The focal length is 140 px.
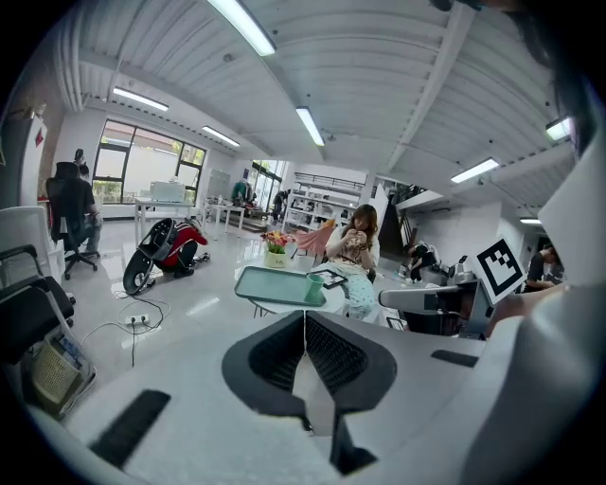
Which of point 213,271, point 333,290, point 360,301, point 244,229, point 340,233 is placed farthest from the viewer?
point 244,229

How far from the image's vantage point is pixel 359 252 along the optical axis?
1.15 meters

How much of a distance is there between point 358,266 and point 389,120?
2.50 meters

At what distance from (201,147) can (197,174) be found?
3.078 ft

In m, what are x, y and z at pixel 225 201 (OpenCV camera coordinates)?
(-1.764, -0.919, 2.986)

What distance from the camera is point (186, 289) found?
3.923 ft

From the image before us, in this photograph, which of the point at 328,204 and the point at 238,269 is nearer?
the point at 238,269

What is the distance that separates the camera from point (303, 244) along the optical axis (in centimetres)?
270.2

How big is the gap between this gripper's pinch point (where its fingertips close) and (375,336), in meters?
0.06

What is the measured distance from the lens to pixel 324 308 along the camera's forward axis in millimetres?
489

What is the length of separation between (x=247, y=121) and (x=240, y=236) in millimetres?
2844

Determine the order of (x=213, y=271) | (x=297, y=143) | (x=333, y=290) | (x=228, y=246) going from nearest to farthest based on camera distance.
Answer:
(x=333, y=290), (x=213, y=271), (x=228, y=246), (x=297, y=143)

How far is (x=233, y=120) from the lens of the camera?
263.8 centimetres

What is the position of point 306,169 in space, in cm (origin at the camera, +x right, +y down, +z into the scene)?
(12.5, -283.0, 524.9)

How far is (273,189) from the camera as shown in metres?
5.79

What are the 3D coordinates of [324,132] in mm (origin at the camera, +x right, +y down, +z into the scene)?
(458, -2369, 2649)

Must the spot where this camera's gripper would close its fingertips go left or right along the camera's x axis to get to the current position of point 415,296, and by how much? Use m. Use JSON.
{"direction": "right", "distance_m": 0.123}

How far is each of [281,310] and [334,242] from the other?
916 millimetres

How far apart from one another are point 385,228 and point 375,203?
1.13m

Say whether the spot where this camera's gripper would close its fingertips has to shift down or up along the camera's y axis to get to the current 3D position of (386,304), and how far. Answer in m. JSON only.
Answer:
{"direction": "down", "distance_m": 0.026}

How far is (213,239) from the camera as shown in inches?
111.31

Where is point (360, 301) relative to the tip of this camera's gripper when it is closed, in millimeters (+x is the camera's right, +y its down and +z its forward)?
(383, 360, 793)

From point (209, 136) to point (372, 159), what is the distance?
4.89 metres

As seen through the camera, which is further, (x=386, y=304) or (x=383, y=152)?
(x=383, y=152)

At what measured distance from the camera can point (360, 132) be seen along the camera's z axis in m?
2.37

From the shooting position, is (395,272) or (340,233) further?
(395,272)

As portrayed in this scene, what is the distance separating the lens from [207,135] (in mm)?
3338
